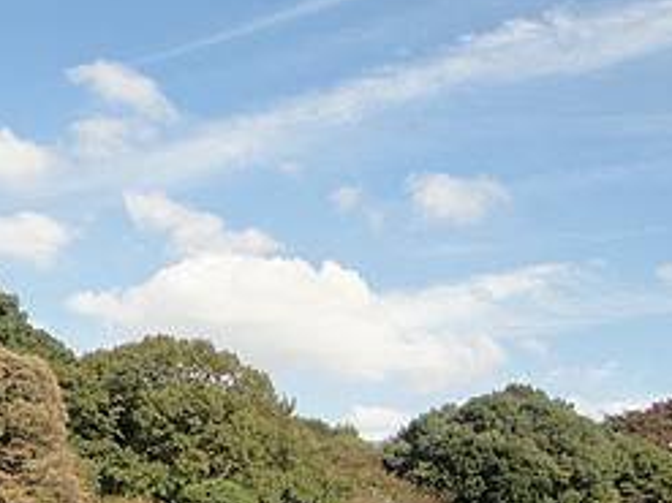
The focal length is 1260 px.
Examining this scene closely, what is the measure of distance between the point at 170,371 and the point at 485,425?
21.2 meters

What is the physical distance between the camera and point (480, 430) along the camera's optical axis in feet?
223

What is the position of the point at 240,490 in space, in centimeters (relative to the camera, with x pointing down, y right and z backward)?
(900, -355, -4683)

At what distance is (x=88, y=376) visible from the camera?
176 feet

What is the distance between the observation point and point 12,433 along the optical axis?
4378cm

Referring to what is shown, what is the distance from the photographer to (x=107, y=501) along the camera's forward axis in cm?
5079

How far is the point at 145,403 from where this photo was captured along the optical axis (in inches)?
2076

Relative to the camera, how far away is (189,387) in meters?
53.4

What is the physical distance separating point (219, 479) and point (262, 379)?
863 cm

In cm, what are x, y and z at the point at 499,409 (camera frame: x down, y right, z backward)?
(864, 885, -6952)

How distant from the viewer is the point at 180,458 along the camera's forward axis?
52.1 meters

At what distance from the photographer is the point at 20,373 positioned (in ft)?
145

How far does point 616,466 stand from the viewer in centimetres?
6675

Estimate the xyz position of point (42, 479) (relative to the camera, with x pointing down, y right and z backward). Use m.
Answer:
(8.05, -10.37, -43.41)

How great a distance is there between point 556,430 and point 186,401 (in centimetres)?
2365
